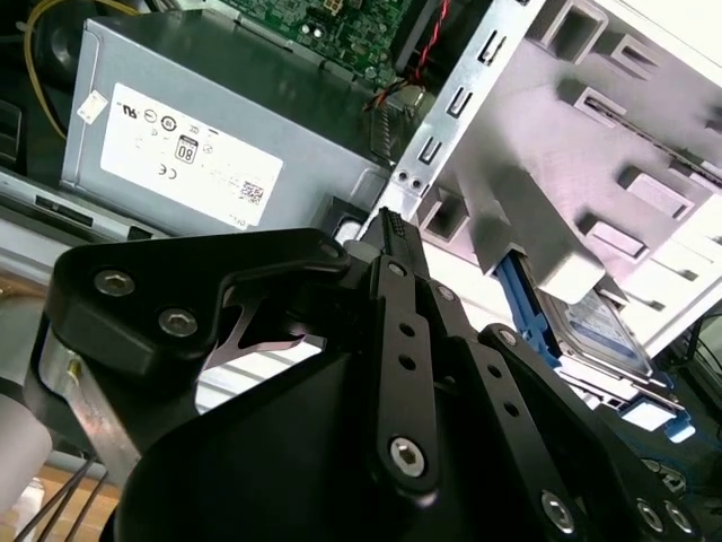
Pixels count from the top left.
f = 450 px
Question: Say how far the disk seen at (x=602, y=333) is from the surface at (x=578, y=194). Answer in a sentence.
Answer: distance from the disk seen at (x=602, y=333) to the surface at (x=578, y=194) is roughly 120 millimetres

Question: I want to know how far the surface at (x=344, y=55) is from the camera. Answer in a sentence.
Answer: In this image, the depth of the surface at (x=344, y=55) is roughly 307 millimetres.

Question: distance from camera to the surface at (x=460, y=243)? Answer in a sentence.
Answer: The camera depth at the surface at (x=460, y=243) is 396 millimetres.

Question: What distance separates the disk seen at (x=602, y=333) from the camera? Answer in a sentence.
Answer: The camera is separated from the disk seen at (x=602, y=333) by 307 millimetres.

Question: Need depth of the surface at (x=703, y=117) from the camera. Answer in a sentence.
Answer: In camera coordinates, the surface at (x=703, y=117) has a depth of 328 millimetres.

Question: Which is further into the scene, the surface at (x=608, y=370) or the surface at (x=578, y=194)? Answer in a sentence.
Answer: Depth comparison of the surface at (x=608, y=370) and the surface at (x=578, y=194): the farther is the surface at (x=578, y=194).

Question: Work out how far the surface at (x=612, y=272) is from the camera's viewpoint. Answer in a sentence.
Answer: The surface at (x=612, y=272) has a depth from the camera of 402 millimetres.

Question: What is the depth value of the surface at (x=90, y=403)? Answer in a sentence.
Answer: The surface at (x=90, y=403) appears at a camera distance of 72 millimetres.

